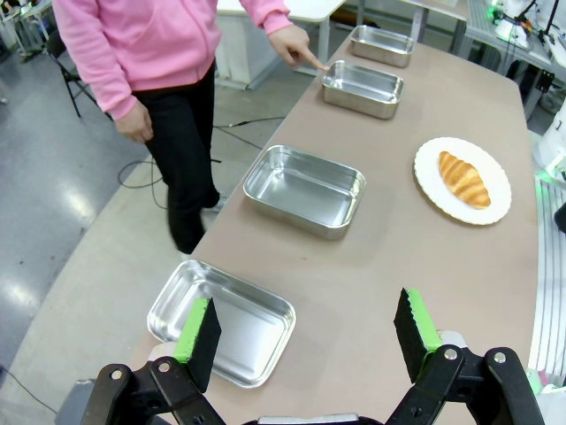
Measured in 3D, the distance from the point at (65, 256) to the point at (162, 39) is 1.5 metres.
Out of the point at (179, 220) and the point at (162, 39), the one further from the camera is the point at (179, 220).
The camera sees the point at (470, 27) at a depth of 1.1 metres.
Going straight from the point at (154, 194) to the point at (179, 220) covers 0.6 metres.
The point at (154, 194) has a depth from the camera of 1.7 metres.
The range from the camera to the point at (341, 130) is 0.7 metres.
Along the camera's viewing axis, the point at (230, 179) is 1.8 metres out.
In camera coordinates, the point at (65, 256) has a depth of 1.5 metres.
